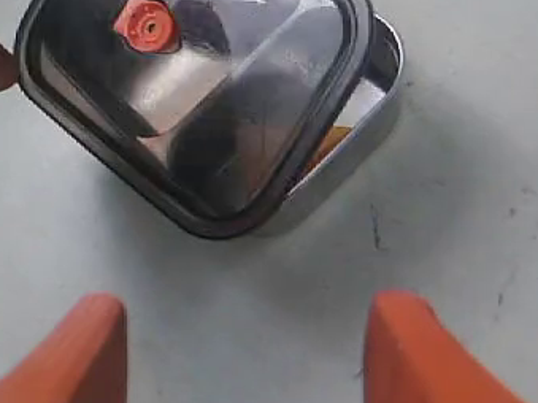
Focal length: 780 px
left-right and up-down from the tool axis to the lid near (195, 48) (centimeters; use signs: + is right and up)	-3.0, -3.8
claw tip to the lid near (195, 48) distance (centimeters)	35.7
